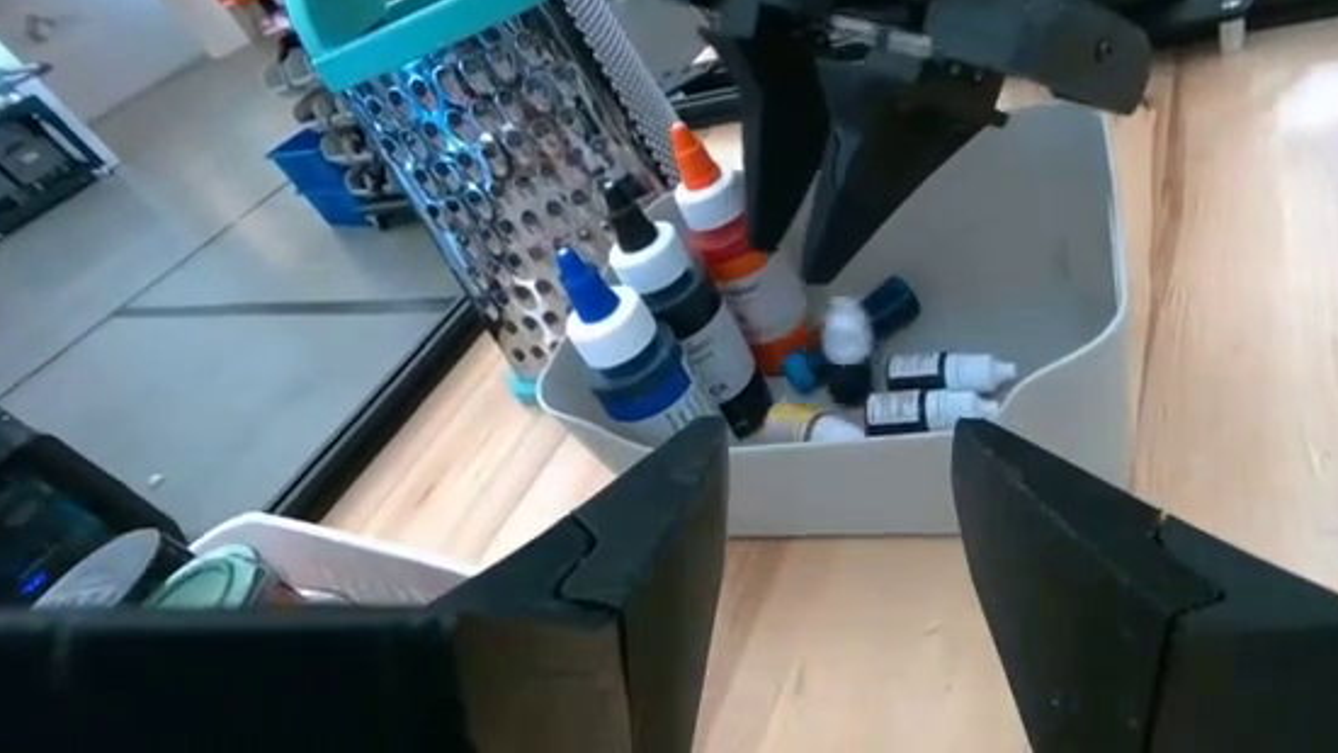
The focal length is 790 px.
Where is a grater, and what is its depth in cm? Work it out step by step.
Location: (489, 74)
Edges: (379, 155), (609, 10)
Size in pixels = sqrt((609 - 379)^2 + (155 - 10)^2) = 272 px
Physical size ≈ 12.2 cm
Depth = focal length * physical size / size in pixels = 790 * 12.2 / 272 = 35.4 cm
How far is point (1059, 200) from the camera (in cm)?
29.1
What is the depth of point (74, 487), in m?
1.83
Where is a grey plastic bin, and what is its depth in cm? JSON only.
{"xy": [1001, 241], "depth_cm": 31.3}
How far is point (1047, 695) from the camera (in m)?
0.08
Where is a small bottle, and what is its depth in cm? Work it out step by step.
Location: (652, 399)
Edges: (586, 360), (653, 322)
Size in pixels = sqrt((653 - 586)^2 + (360 - 322)^2) = 77 px
Physical size ≈ 2.6 cm
Depth = focal length * physical size / size in pixels = 790 * 2.6 / 77 = 26.7 cm
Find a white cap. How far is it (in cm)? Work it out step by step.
Location: (608, 341)
Edges: (576, 351), (646, 308)
Size in pixels = sqrt((646 - 576)^2 + (351 - 308)^2) = 82 px
Physical size ≈ 2.8 cm
Depth = focal length * physical size / size in pixels = 790 * 2.8 / 82 = 27.0 cm
